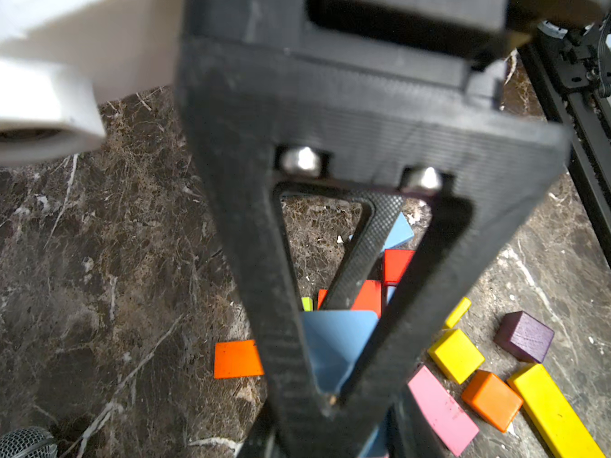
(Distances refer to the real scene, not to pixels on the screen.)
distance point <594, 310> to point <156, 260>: 0.438 meters
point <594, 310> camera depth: 0.262 meters
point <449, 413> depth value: 0.245 meters
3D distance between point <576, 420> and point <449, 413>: 0.100 meters
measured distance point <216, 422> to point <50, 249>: 0.263 meters
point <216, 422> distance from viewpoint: 0.288 meters
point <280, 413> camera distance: 0.063 meters
